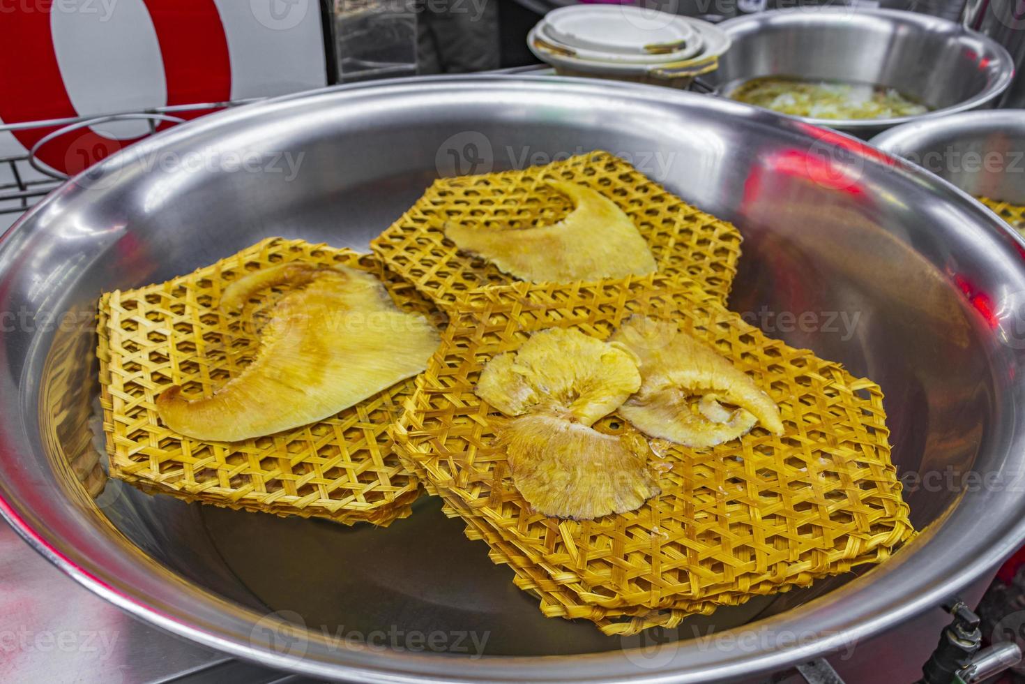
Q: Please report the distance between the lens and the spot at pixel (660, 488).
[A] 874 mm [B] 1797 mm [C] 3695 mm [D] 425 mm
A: [D] 425 mm
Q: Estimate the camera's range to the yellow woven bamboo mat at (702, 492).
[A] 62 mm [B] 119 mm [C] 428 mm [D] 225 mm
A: [C] 428 mm
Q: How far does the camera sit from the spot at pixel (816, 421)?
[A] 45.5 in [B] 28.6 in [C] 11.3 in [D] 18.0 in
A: [D] 18.0 in
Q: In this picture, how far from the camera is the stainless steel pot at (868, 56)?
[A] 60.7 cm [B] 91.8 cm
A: [B] 91.8 cm
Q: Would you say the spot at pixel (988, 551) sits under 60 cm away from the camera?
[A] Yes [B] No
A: [A] Yes
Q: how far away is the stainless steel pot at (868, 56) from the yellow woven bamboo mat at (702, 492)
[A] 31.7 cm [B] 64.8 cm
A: [B] 64.8 cm
